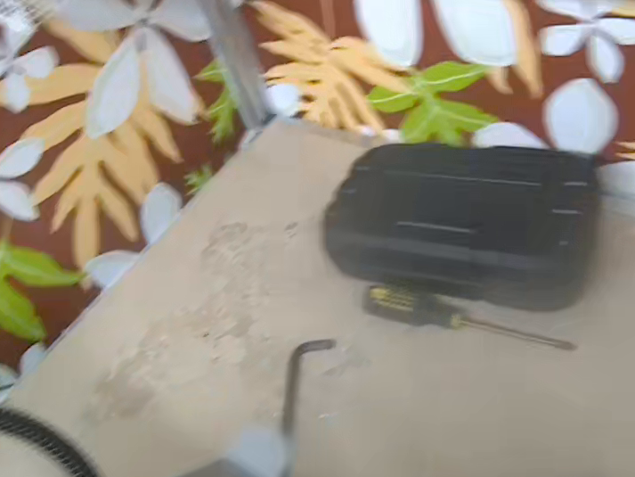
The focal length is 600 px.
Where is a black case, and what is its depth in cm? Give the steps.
Location: (473, 223)
Opposite edges: (333, 200), (594, 237)
Apparent size = sqrt((594 - 333)^2 + (237 - 200)^2) = 264 px
Physical size: about 24.2 cm
Distance from the camera = focal length * physical size / apparent size = 600 * 24.2 / 264 = 55.0 cm
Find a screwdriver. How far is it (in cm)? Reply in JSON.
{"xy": [396, 305], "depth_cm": 57.0}
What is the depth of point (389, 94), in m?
0.731
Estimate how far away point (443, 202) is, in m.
0.561
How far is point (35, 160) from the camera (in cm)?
70.9
